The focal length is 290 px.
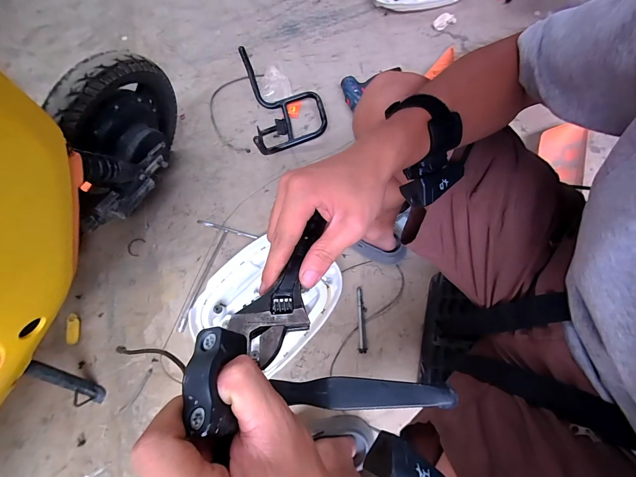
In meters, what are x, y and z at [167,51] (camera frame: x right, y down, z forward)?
(-0.532, -0.661, 1.033)

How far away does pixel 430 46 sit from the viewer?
1.013 metres

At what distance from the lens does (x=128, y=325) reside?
0.721 m

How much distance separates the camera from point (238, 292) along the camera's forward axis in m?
0.731

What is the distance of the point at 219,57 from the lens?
102.3 centimetres

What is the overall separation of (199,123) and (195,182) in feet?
0.684

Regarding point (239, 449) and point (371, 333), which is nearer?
point (239, 449)

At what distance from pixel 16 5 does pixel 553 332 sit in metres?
1.992

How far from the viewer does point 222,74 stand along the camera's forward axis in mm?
996

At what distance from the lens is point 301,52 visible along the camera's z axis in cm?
101.2

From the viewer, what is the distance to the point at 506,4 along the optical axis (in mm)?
1057

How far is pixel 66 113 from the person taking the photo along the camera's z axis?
503 mm

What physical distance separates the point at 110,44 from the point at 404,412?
1536mm

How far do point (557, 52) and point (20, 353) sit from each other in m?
0.854

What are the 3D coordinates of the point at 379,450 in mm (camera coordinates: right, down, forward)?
(46, 157, 217)

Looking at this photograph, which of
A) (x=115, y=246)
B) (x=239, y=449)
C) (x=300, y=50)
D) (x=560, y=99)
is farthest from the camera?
(x=300, y=50)

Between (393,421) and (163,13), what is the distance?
1502 mm

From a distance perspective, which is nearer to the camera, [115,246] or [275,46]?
[115,246]

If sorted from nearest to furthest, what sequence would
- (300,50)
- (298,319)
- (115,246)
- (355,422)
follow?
(298,319) → (355,422) → (115,246) → (300,50)

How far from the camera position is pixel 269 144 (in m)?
0.889

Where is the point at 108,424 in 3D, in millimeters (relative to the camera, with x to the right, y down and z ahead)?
(-464, 412, 647)

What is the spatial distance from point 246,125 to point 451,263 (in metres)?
0.747

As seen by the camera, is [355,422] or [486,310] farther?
[355,422]
